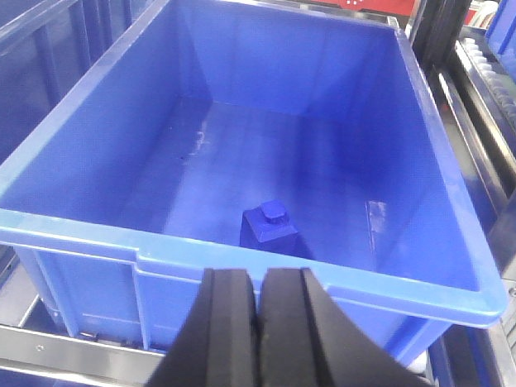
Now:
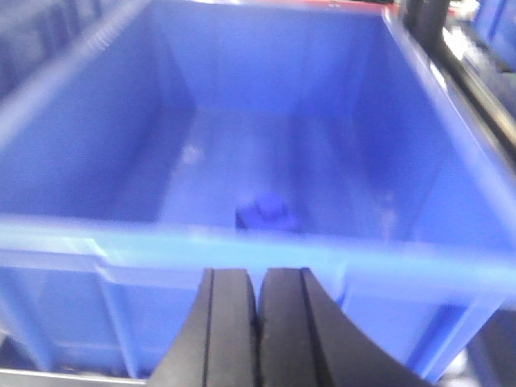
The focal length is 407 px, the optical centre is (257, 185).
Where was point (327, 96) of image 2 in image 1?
[336, 102]
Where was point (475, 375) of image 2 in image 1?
[438, 373]
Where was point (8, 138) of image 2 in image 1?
[54, 137]
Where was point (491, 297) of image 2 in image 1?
[447, 314]
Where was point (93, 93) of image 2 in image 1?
[123, 91]
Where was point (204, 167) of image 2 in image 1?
[216, 161]
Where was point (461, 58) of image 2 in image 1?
[469, 70]
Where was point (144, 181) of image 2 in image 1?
[160, 170]
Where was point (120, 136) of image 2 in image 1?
[142, 128]
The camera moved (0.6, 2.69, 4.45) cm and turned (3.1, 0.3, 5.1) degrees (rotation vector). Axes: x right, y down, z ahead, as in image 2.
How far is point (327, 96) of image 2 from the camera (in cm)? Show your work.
In image 1: (336, 102)
Lens distortion: small
Corrected for the turn = (336, 102) rotated by (-3.1, -0.3, -5.1) degrees = (326, 118)
Shift in y = 118 − 96 = 22 px
Pixels from centre = 118 − 185 = -67 px
Depth = (focal length × move down − pixels from centre × move ahead) ÷ shift = (407 × 2.69 − (-67) × 4.45) ÷ 22 = (1094.83 − (-298.15)) ÷ 22 = 1392.98 ÷ 22 = 63.3 cm
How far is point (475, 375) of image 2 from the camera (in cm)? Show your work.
In image 1: (438, 373)
Lens distortion: small
Corrected for the turn = (438, 373) rotated by (-3.1, -0.3, -5.1) degrees = (457, 383)
Shift in x = 457 − 475 = -18 px
Pixels from centre = 457 − 257 = 200 px
Depth = (focal length × move right − pixels from centre × move ahead) ÷ shift = (407 × 0.6 − 200 × 4.45) ÷ (-18) = (244.2 − 890) ÷ (-18) = -645.8 ÷ (-18) = 35.9 cm
